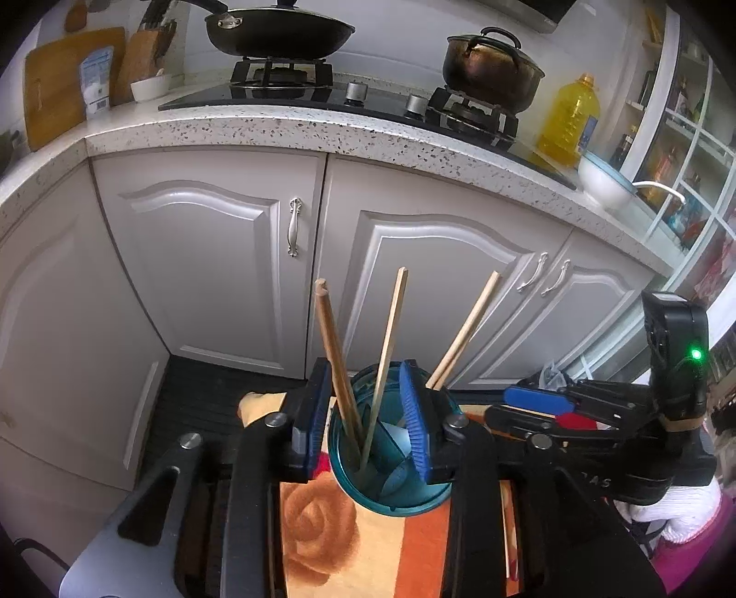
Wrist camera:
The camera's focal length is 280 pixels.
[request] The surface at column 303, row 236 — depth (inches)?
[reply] Roughly 17.1 in from the viewpoint.
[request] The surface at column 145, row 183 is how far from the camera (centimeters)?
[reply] It's roughly 33.3 cm from the lens.
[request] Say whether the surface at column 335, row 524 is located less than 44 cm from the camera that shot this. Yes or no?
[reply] Yes.
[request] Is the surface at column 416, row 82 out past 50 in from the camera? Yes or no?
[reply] No.
